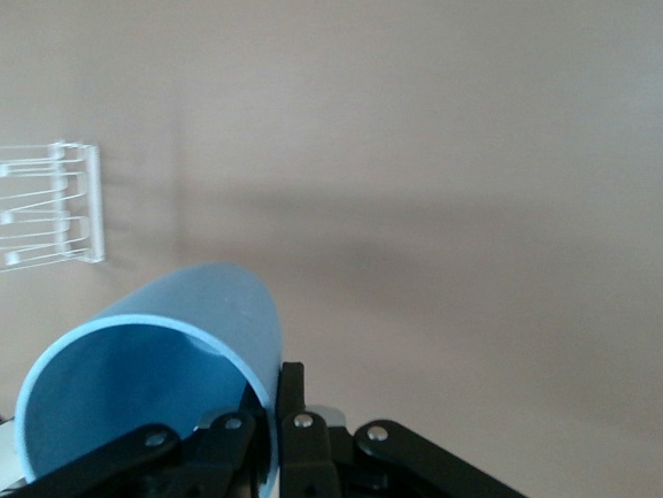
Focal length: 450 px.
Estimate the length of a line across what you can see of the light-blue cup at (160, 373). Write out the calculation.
Actual span ~ 7.3 cm
Edge pixels: (33, 365), (276, 382)
Apparent span = sqrt((276 - 33)**2 + (382 - 365)**2) = 244 px
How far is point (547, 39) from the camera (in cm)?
43.7
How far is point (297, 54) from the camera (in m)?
0.587
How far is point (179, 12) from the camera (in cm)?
68.5
